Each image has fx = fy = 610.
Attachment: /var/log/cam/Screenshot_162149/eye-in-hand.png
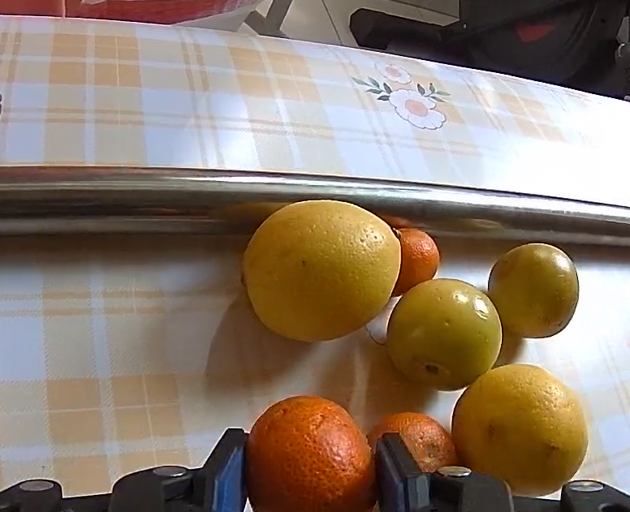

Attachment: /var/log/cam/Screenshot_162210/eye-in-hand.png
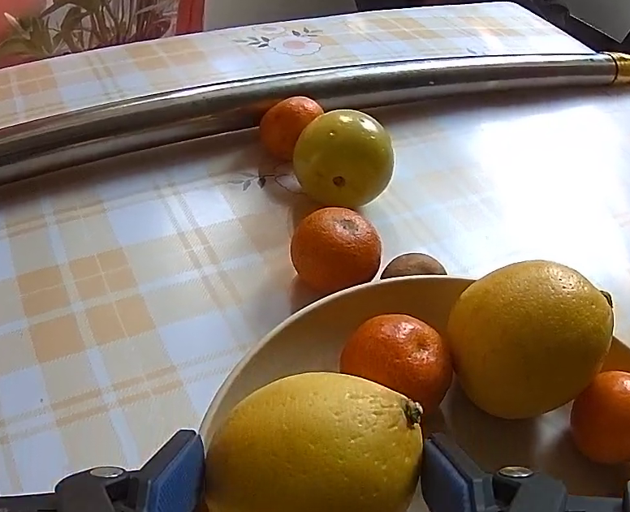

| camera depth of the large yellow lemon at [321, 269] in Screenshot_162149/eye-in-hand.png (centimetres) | 21.5 |
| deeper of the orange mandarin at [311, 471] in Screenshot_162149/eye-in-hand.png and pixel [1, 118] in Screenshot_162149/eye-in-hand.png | pixel [1, 118] in Screenshot_162149/eye-in-hand.png |
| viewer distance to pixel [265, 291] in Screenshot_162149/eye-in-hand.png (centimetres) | 21.8 |
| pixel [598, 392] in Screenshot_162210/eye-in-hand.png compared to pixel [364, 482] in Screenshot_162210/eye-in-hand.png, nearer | pixel [364, 482] in Screenshot_162210/eye-in-hand.png |
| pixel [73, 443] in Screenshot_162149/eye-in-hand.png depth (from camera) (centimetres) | 19.1 |
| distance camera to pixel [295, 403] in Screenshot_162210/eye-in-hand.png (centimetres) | 13.6 |
